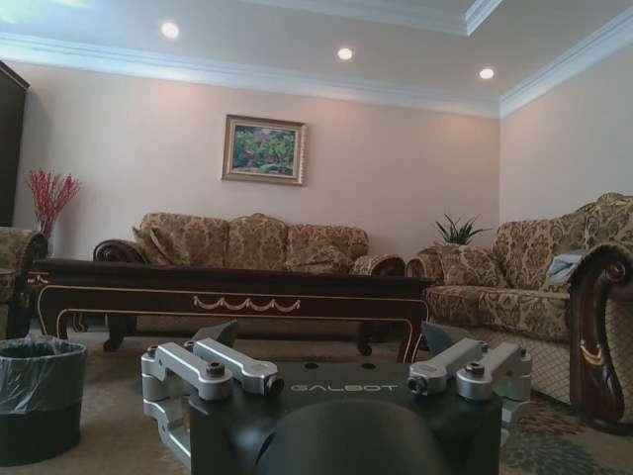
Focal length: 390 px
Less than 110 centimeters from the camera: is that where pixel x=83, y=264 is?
no

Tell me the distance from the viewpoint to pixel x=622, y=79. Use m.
2.924 meters

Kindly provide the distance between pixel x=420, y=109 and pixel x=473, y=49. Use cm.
86.0 centimeters

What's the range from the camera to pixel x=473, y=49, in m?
3.434 meters

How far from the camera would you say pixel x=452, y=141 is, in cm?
423.4 centimeters

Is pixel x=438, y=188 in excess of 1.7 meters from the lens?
yes

